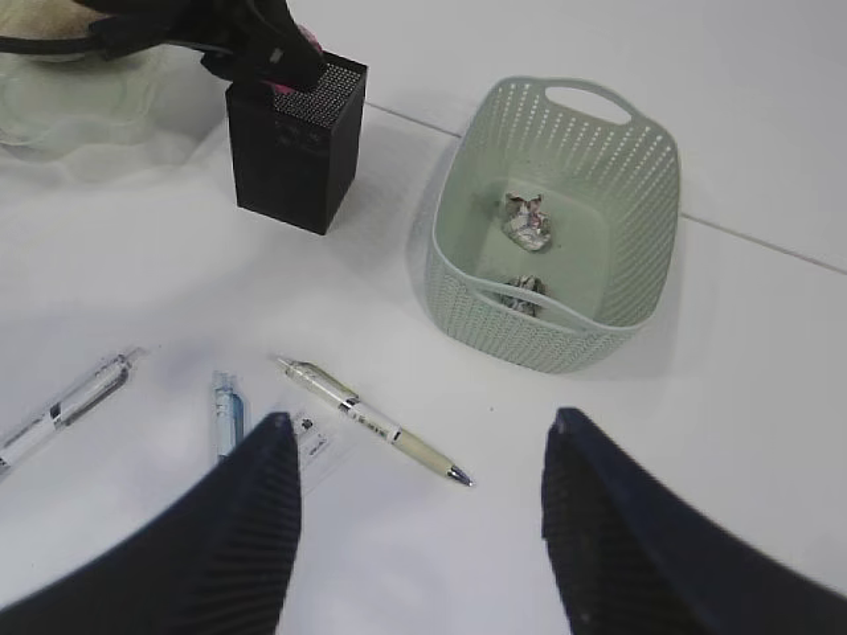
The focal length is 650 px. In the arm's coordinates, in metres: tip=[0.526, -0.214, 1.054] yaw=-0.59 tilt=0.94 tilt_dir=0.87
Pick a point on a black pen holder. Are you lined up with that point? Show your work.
Black pen holder: pixel (295, 139)
Going straight down, the gripper lands at: (334, 578)
Error right in the picture ≈ -0.042 m
Error up in the picture ≈ 0.256 m
Picture right, in the arm's axes = (cos(yaw), sin(yaw)) = (cos(-0.59), sin(-0.59)) = (0.831, -0.556)
Picture up, in the arm's axes = (-sin(yaw), cos(yaw)) = (0.556, 0.831)
Move = error right × picture right + error up × picture up = -0.042 × (0.831, -0.556) + 0.256 × (0.556, 0.831) = (0.107, 0.236) m
Target = tip + move = (0.526, -0.214) + (0.107, 0.236) = (0.633, 0.022) m
Distance to move = √(0.107² + 0.236²) = 0.259 m
Lined up (within 0.02 m)? 0.259 ≥ 0.02, so no
